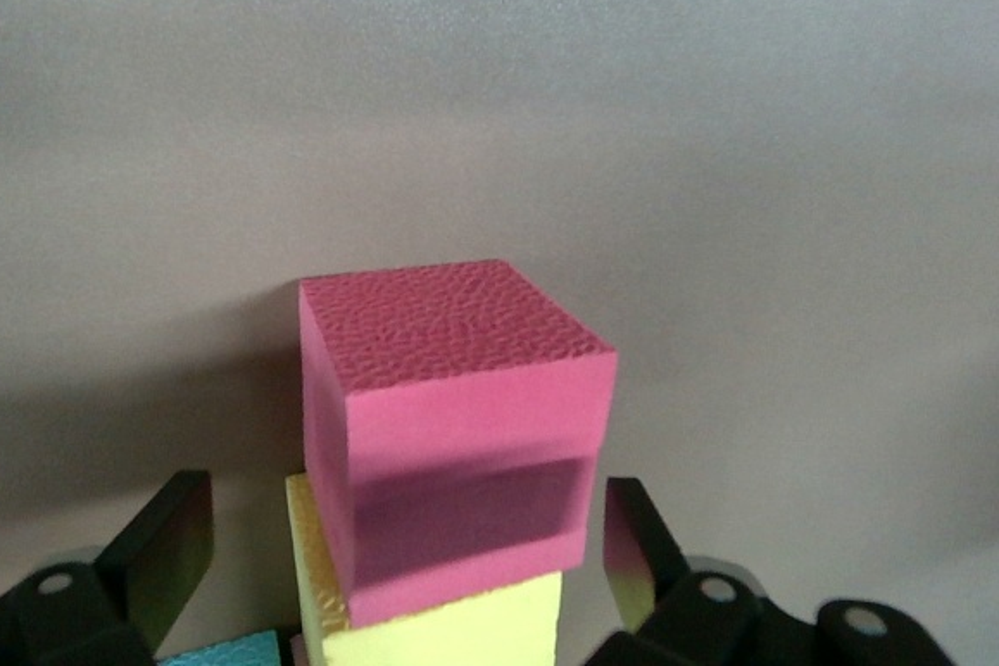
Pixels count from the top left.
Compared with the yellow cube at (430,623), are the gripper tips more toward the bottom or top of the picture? The gripper tips are nearer the top of the picture than the yellow cube at (430,623).
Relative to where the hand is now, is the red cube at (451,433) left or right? Confirmed: right.
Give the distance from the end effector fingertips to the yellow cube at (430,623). It's 2.6 cm.
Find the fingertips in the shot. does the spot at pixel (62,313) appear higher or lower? The spot at pixel (62,313) is higher in the shot.
